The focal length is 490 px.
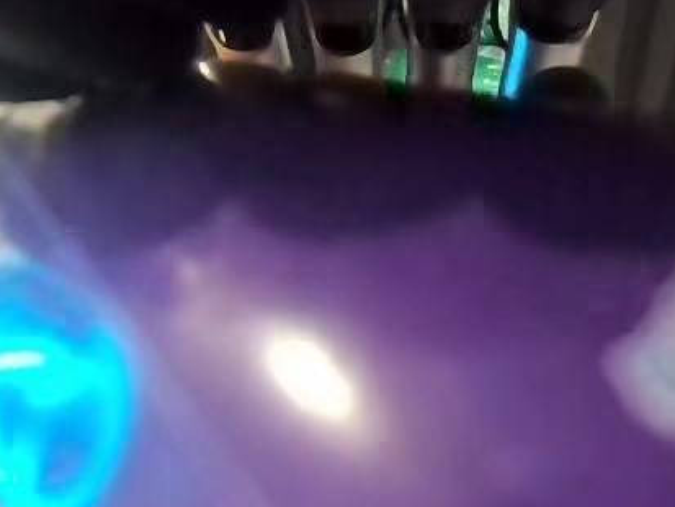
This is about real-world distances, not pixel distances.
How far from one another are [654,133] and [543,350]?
55 mm

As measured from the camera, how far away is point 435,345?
0.081 m

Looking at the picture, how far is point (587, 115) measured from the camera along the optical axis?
0.098 metres

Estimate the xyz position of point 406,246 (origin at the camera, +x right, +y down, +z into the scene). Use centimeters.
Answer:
(1.3, -0.1, 8.9)

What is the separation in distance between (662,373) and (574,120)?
5.2 cm

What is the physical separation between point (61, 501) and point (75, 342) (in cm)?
3.1

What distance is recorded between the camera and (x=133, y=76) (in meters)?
0.063

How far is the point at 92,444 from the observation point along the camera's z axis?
0.339 ft

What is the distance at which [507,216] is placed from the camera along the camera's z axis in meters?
0.089

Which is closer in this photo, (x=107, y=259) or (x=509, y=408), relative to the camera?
(x=509, y=408)

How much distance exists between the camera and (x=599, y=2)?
74 mm

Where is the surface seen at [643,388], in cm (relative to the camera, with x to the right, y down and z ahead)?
(4.6, 2.0, 7.4)

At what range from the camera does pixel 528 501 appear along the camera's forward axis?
0.071 metres

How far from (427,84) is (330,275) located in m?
0.047

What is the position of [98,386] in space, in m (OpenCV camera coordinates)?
(-0.046, 0.026, 0.101)

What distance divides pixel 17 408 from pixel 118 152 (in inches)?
2.27

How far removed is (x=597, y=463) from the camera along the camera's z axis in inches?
2.77

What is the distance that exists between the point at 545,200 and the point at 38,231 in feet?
0.331

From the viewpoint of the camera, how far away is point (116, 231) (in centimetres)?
10.2

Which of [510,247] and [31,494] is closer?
[510,247]
